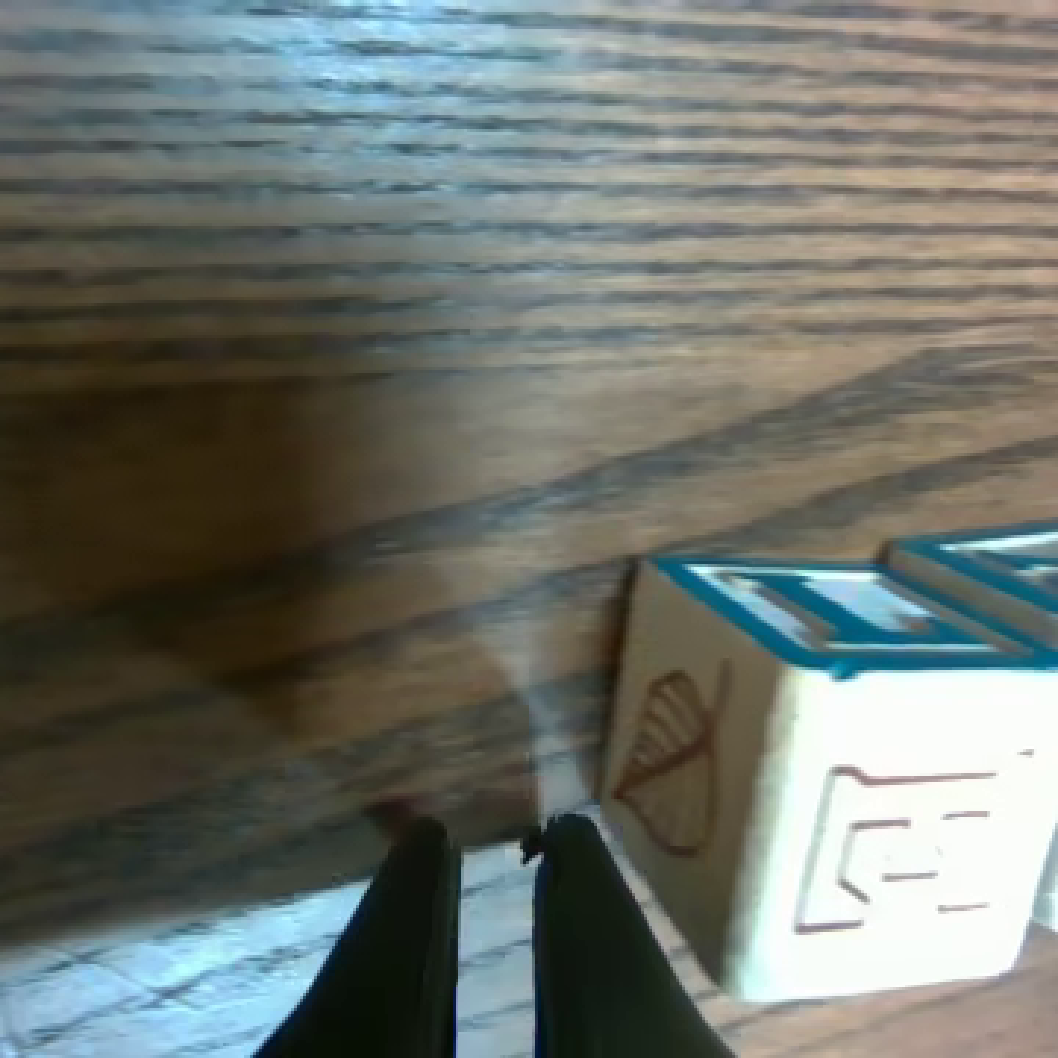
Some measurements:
Q1. Would the block at pixel (844,736) go between two walls 20 mm apart?
A1. No.

Q2. Give me the depth of the block at pixel (844,736). Measure in millimeters.
A2. About 72 mm.

